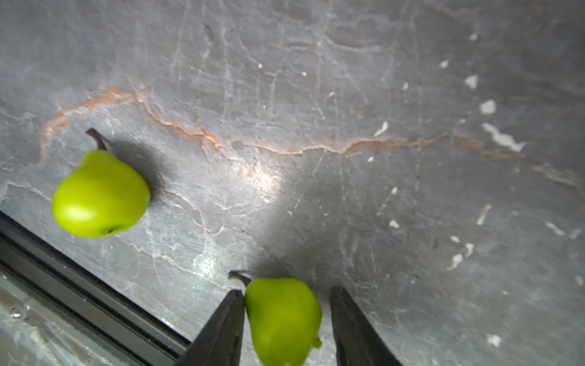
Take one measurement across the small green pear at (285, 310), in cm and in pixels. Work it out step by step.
Actual size ~ 3.0 cm
Endpoints: (250, 324), (317, 299)
Size in the image = sqrt((317 - 250)**2 + (324 - 299)**2) = 72 px
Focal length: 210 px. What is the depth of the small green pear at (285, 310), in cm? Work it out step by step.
Depth = focal length * actual size / size in the image = 210 * 3.0 / 72 = 8.8 cm
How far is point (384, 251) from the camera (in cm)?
8.4
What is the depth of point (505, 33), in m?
0.06
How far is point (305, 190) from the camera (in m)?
0.08
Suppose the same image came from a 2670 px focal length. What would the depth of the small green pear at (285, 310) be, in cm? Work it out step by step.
Depth = focal length * actual size / size in the image = 2670 * 3.0 / 72 = 111.2 cm
